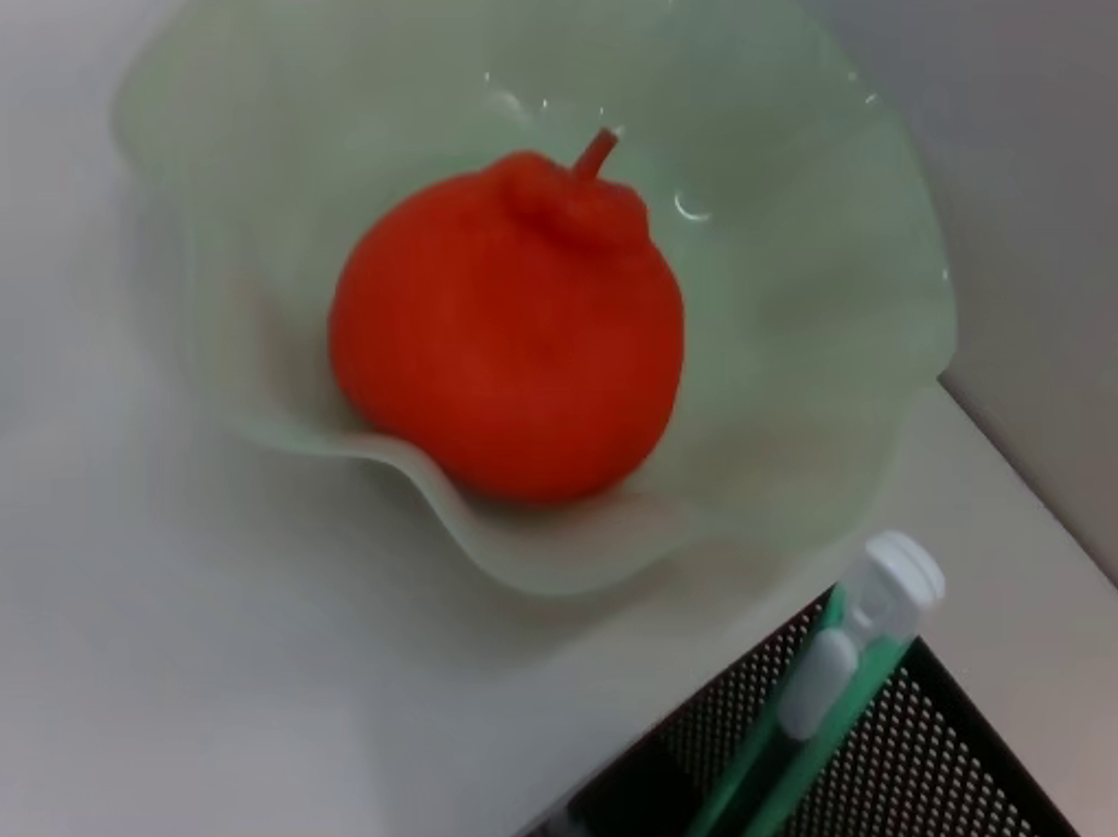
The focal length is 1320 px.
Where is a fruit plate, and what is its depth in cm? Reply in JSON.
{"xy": [389, 29], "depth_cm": 37.4}
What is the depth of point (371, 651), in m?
0.309
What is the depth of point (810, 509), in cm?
32.1
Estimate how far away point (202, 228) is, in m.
0.305
